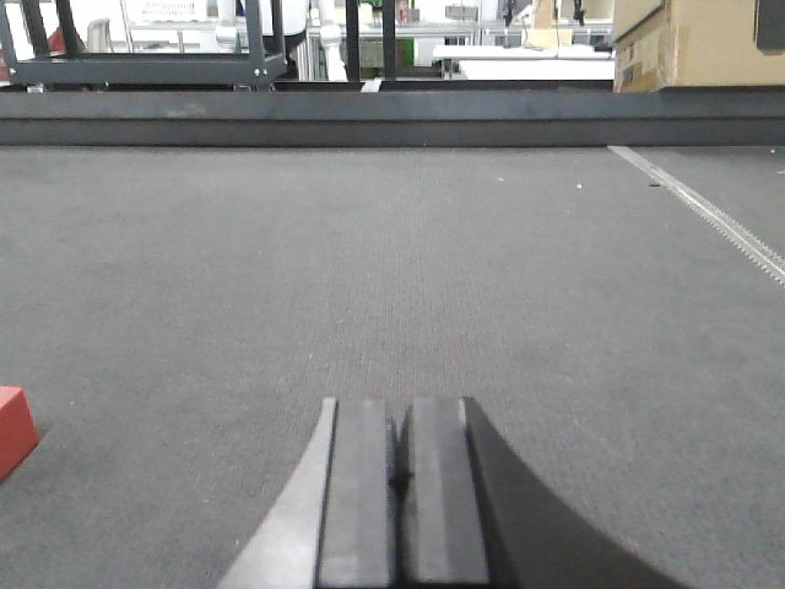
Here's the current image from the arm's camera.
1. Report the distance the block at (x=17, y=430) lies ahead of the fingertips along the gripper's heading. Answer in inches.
6.4 in.
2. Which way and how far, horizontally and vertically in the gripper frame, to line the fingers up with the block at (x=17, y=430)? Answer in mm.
Left: 188 mm, then down: 114 mm.
